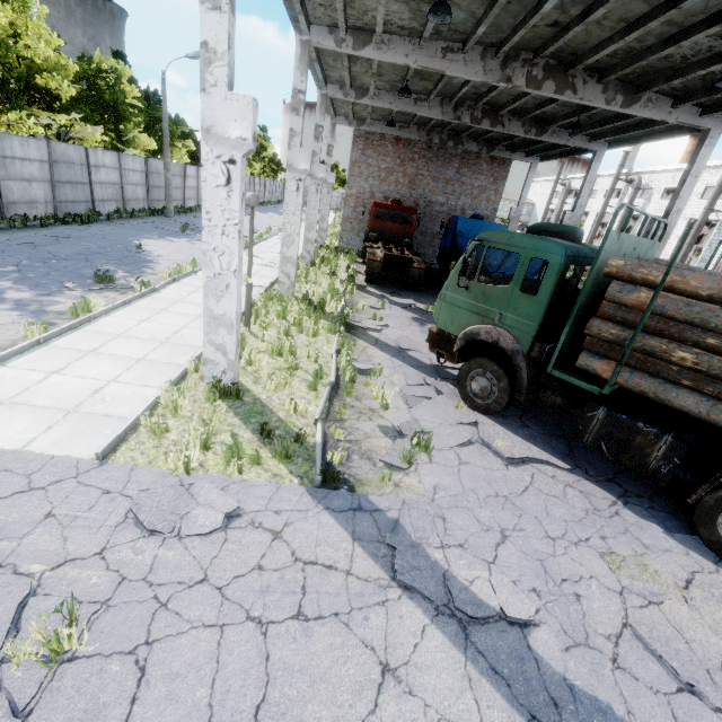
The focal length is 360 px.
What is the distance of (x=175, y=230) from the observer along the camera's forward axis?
22.0m

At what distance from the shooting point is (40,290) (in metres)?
10.0

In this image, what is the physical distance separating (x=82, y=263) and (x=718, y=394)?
56.9 feet

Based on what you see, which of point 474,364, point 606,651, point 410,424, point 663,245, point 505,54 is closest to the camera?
point 606,651

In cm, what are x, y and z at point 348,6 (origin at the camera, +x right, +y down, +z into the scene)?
(-33, -901, 916)

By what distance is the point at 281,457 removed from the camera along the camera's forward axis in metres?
5.52

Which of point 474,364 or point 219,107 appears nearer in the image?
point 219,107

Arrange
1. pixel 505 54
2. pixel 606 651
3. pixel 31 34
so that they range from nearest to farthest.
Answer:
pixel 606 651, pixel 505 54, pixel 31 34

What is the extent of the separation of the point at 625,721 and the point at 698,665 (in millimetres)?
1310

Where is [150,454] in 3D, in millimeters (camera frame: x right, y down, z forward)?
(-3030, 1340, 5199)

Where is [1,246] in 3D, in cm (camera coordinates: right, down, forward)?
(-1309, -417, 1315)

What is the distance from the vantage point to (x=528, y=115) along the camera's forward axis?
1527cm

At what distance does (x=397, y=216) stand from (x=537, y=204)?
45.4 m

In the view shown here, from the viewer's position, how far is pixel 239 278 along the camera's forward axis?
6477 mm

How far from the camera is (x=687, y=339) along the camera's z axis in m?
5.05

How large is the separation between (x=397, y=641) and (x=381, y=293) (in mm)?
14010

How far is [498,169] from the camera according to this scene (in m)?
24.0

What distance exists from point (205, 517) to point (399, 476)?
9.18 feet

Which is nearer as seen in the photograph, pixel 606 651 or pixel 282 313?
pixel 606 651

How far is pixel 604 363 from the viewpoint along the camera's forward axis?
5.75m

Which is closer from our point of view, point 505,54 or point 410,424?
point 410,424

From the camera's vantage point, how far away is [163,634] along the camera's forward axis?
10.7 feet

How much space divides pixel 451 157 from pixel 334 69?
12.2 m
